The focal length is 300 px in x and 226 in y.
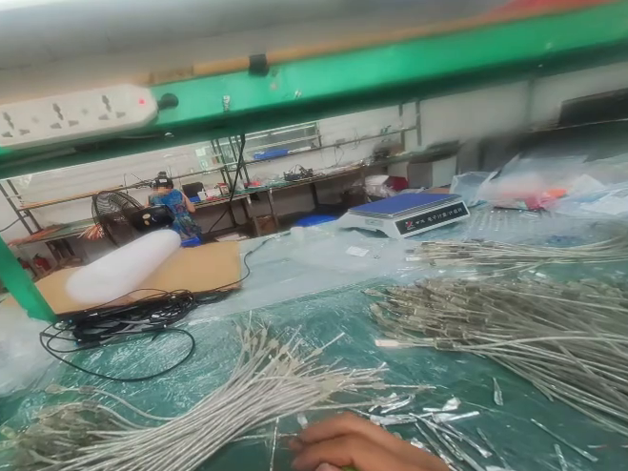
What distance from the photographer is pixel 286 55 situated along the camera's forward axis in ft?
1.19

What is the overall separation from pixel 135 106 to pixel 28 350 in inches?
24.56

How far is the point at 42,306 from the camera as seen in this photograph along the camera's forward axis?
563 mm

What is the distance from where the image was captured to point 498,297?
574 millimetres

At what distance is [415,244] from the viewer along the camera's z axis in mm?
970

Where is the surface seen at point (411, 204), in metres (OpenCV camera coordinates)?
(0.290, -0.128, 1.128)

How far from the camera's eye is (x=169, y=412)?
0.36 m

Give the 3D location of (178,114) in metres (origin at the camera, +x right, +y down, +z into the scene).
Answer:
(-0.158, -0.190, 0.330)

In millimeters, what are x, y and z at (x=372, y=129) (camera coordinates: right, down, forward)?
(619, -1687, 4112)

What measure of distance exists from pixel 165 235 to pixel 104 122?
2.906 feet

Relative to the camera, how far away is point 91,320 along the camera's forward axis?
57.8cm

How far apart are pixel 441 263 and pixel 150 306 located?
27.96 inches

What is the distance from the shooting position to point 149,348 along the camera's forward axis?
50.1 cm

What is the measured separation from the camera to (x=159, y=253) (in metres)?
0.95

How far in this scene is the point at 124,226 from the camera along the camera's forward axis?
3.895 ft
